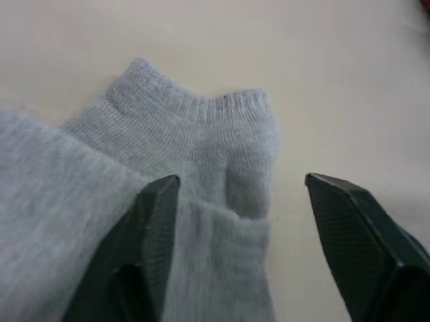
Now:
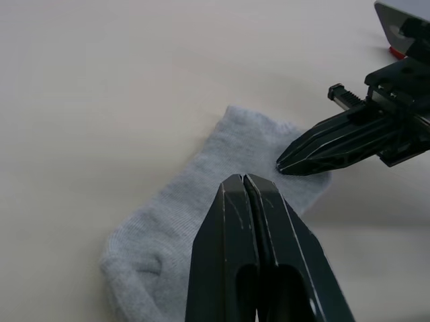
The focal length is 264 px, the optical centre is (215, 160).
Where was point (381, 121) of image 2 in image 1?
moved
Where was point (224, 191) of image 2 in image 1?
on the gripper
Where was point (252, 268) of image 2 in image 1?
on the gripper
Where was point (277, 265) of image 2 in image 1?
on the gripper
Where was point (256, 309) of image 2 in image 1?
on the gripper
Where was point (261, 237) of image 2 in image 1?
on the gripper
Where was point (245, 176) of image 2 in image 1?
on the gripper
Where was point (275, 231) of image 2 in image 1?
on the gripper
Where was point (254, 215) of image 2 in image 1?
on the gripper
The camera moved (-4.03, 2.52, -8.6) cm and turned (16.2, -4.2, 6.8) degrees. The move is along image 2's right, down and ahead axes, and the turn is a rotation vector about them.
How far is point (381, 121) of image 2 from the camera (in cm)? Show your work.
Same point in image 1: it moved, so can't triangulate
Estimated depth ~ 16.5 cm
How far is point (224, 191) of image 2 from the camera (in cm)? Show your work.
Same point in image 1: it moves with the camera, so can't triangulate
Estimated depth ~ 7.5 cm
